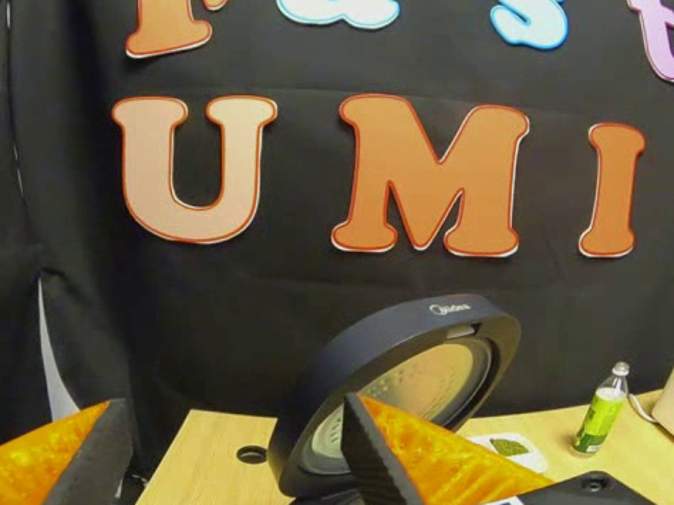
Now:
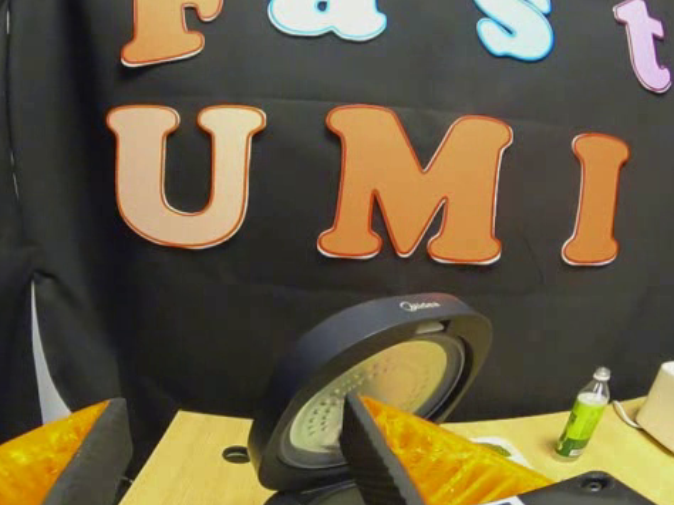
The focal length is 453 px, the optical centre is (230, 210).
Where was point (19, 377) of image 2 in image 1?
[28, 378]
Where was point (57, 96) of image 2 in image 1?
[61, 89]
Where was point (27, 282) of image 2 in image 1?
[34, 280]
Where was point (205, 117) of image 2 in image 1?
[214, 108]
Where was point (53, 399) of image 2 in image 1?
[63, 399]
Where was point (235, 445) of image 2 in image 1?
[250, 445]
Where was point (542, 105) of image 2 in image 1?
[558, 94]
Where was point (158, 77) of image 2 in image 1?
[165, 68]
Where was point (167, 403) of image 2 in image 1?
[179, 401]
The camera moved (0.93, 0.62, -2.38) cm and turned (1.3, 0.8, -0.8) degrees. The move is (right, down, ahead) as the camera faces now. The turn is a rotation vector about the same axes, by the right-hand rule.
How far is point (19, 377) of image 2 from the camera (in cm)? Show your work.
Match in image 1: (28, 378)
Lens distortion: too large to triangulate
Depth by eye ≈ 87.6 cm
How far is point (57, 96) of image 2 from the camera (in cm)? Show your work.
Match in image 1: (61, 89)
Lens distortion: too large to triangulate
Depth by eye ≈ 91.1 cm
